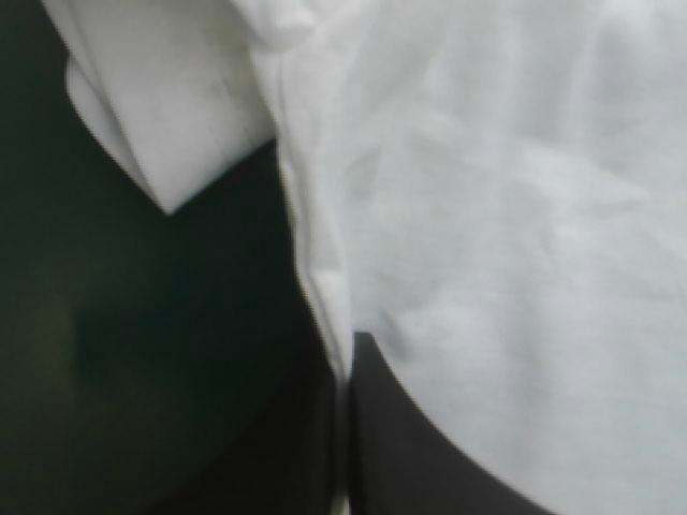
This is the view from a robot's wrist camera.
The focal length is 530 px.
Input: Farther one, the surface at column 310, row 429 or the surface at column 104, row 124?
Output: The surface at column 104, row 124 is further away.
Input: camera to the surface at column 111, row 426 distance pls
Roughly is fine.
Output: I'd say 125 millimetres.
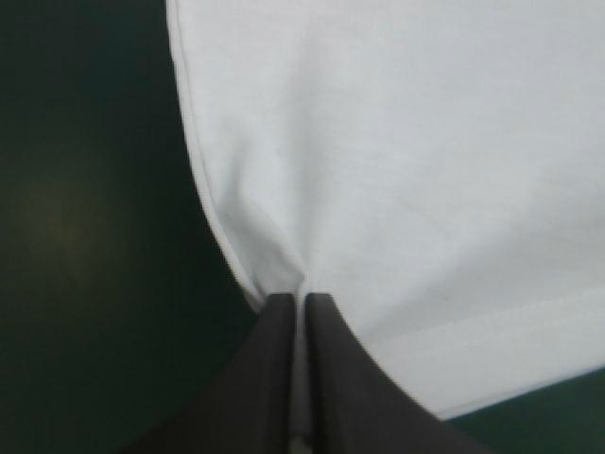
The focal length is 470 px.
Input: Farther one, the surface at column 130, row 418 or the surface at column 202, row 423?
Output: The surface at column 130, row 418 is further away.
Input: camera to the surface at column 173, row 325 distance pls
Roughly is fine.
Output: I'd say 214 millimetres.
